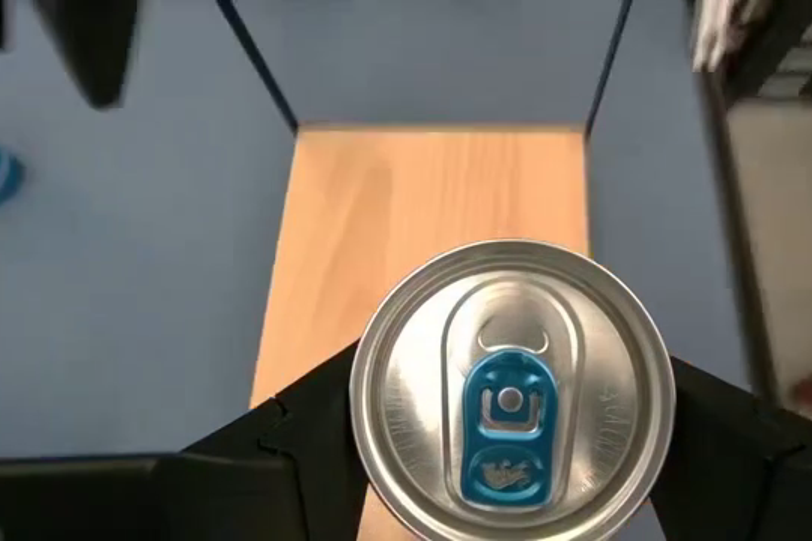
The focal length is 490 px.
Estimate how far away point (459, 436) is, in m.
0.079
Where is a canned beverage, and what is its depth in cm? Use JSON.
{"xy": [512, 383], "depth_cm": 7.9}
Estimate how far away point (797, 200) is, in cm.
121.7
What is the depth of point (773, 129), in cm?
128.3
